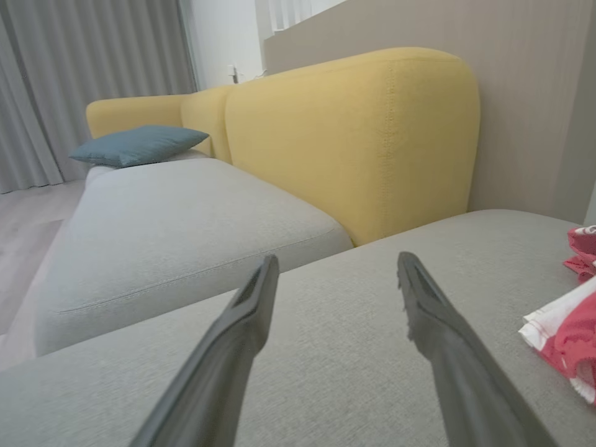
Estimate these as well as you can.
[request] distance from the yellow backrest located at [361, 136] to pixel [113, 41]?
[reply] 339.2 centimetres
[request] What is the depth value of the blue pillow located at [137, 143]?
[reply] 149.8 centimetres
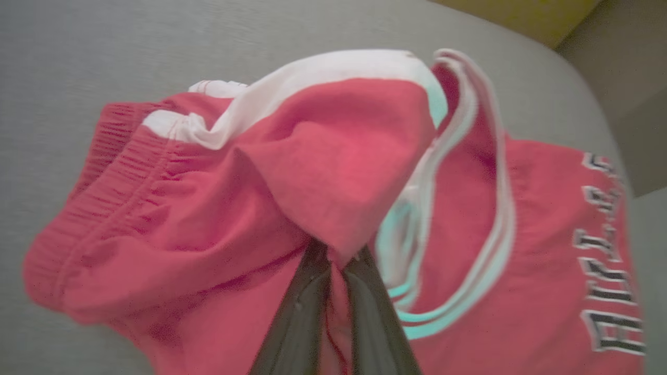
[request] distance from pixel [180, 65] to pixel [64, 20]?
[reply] 10.5 centimetres
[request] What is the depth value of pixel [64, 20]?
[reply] 18.7 centimetres
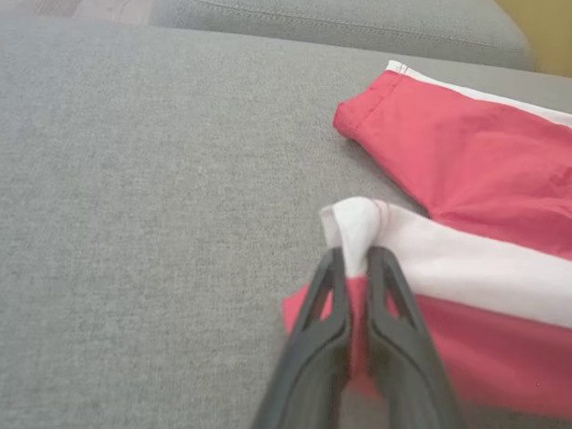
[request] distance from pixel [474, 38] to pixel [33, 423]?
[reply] 66.3 centimetres
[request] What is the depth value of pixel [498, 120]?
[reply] 31.4 centimetres
